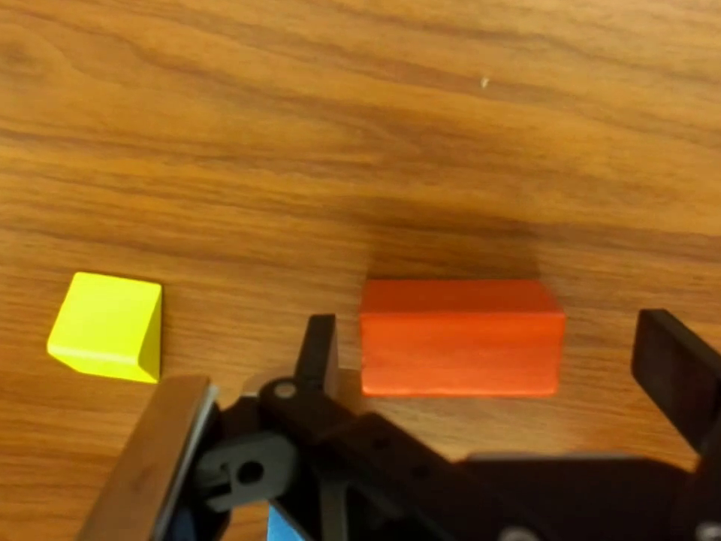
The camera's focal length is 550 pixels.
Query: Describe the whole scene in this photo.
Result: A red-orange rectangular block sits on a wood-grain surface between the dark jaws of a gripper. A smaller yellow block lies off to the left, and a bit of something blue shows at the bottom edge behind the gripper.
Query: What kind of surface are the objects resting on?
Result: A wood-grain surface
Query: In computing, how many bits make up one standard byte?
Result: One standard byte is made up of eight bits.
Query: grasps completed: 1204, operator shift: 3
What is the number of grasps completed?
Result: The number of grasps completed is 1204.
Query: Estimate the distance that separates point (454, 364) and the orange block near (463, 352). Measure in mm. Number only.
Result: 4
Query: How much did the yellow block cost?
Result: Can't tell from the photo
